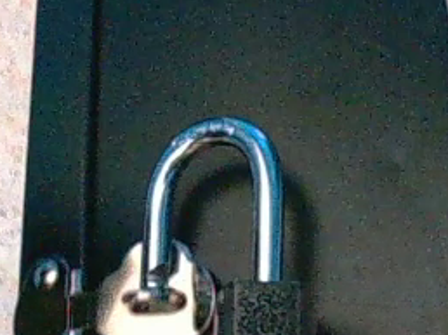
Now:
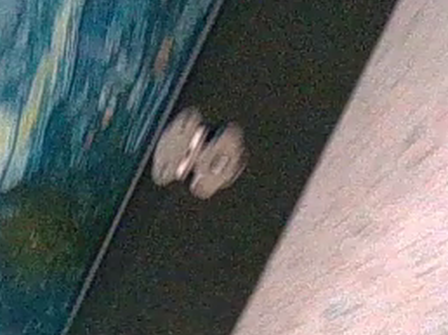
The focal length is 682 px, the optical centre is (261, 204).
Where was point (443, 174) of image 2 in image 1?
out of view
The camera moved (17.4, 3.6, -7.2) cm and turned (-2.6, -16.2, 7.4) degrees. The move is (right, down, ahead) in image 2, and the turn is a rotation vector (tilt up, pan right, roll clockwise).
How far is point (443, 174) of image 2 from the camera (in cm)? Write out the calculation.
Same point in image 1: out of view, so can't triangulate
Depth by eye ≈ 24.5 cm
